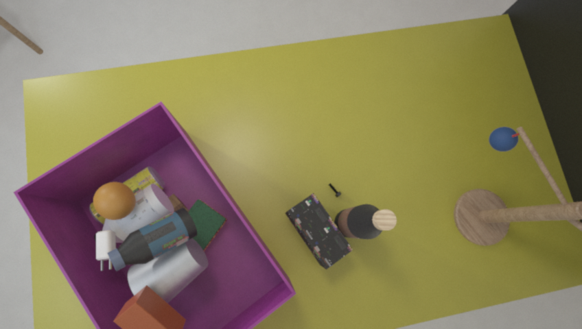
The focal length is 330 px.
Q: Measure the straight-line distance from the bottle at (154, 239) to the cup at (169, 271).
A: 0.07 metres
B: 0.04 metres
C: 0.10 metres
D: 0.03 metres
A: A
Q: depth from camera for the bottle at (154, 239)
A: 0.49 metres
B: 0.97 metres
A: A
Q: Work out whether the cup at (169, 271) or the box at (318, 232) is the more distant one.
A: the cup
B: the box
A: B
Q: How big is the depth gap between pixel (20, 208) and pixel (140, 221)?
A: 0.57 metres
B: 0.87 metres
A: B
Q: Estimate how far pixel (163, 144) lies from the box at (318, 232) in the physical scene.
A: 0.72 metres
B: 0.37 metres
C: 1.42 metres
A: B
